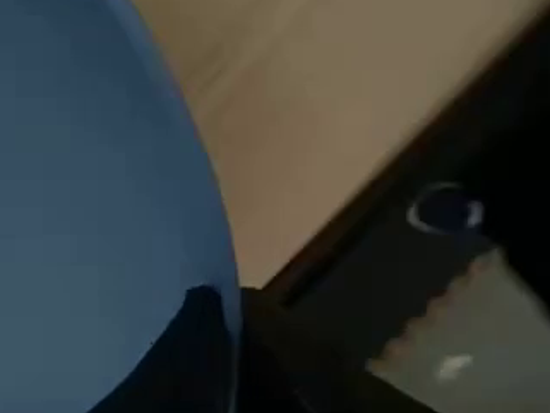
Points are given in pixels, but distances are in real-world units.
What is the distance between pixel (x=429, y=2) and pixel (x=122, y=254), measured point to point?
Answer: 13.5 cm
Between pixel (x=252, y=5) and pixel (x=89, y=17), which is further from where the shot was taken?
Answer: pixel (x=252, y=5)
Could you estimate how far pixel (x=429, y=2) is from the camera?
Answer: 19.6 cm
